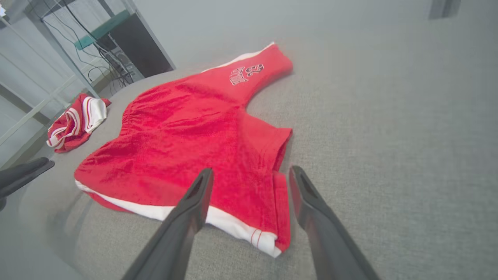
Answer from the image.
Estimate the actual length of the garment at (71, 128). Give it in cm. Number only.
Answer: 15.4
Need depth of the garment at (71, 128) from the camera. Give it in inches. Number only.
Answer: 17.5
